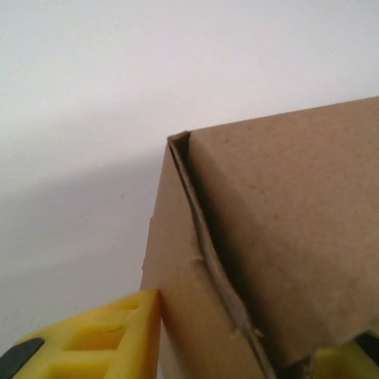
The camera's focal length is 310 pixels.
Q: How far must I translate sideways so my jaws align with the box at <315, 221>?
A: right 2.2 centimetres
